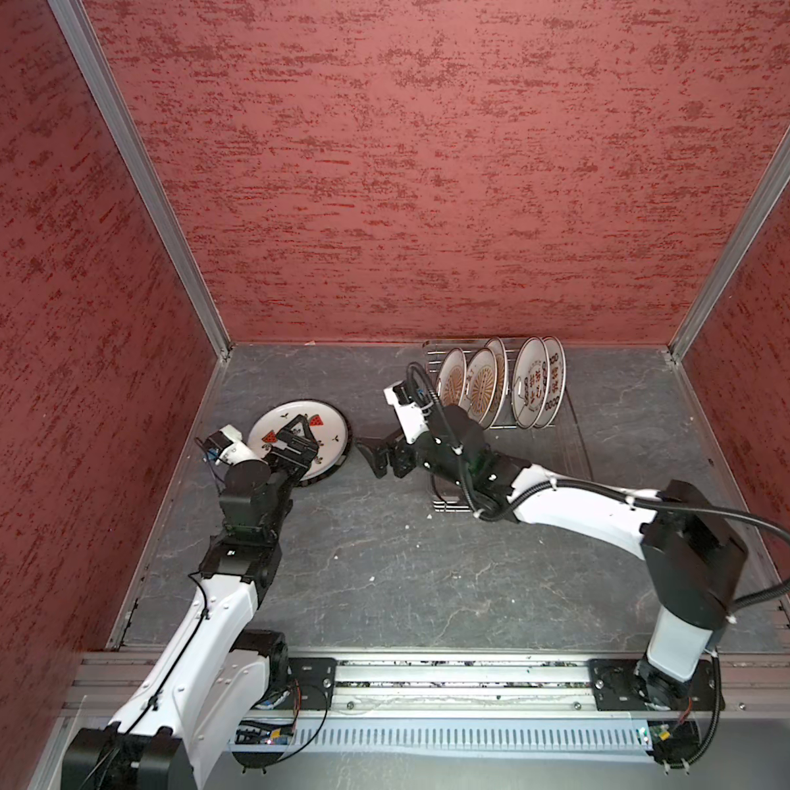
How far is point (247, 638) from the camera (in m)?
0.67
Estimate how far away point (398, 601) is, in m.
0.84
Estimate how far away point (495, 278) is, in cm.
111.5
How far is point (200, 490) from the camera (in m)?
0.98
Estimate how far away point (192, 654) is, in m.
0.48
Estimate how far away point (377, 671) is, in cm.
77.9
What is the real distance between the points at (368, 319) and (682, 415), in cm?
79.3
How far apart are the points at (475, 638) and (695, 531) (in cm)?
44.0
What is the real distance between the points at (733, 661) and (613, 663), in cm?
21.0
